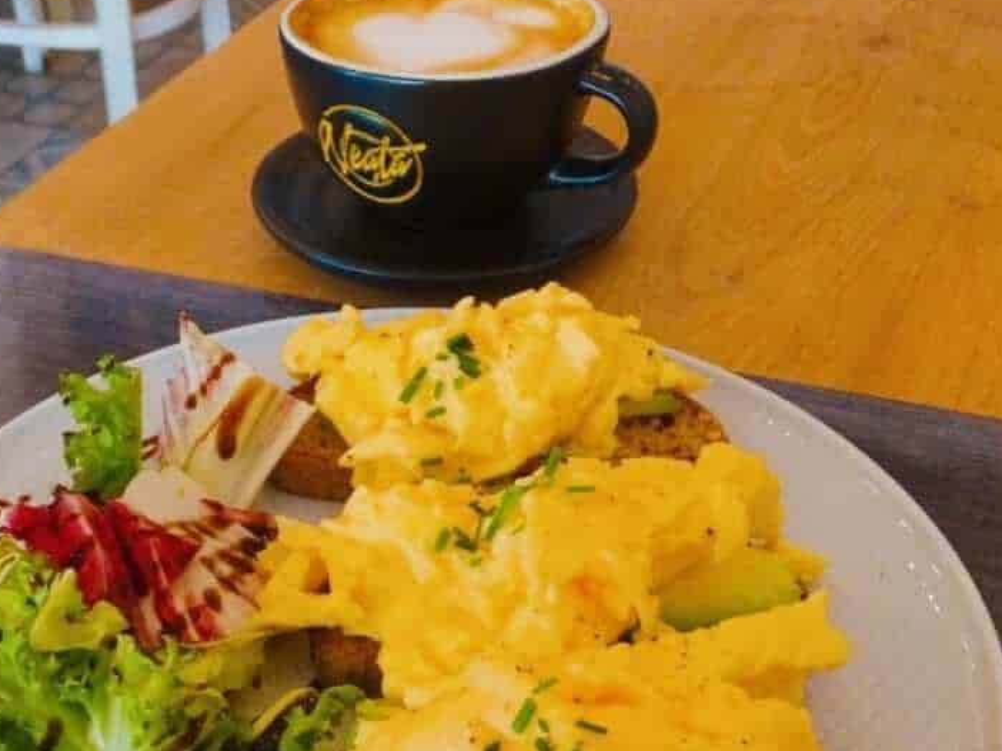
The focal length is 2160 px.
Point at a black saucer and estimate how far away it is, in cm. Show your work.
Location: (431, 251)
Edge pixels: (259, 216), (615, 232)
Apparent size = √((615 - 259)² + (232 - 216)²) = 356 px
Actual size ≈ 12.1 cm
Distance = focal length · actual size / apparent size = 2160 · 12.1 / 356 = 73.4 cm
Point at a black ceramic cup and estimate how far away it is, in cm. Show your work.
Location: (461, 114)
Edge pixels: (297, 109), (657, 120)
Apparent size = √((657 - 297)² + (120 - 109)²) = 360 px
Actual size ≈ 11.6 cm
Distance = focal length · actual size / apparent size = 2160 · 11.6 / 360 = 69.6 cm
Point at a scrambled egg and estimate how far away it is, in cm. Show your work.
Location: (520, 563)
Edge pixels: (261, 607), (780, 518)
Apparent size = √((780 - 261)² + (607 - 518)²) = 527 px
Actual size ≈ 13.1 cm
Distance = focal length · actual size / apparent size = 2160 · 13.1 / 527 = 53.7 cm
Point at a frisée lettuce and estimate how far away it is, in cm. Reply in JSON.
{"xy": [64, 670], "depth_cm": 51.8}
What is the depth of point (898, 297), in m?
0.724
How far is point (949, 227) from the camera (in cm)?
76.2
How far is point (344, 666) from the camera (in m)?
0.552
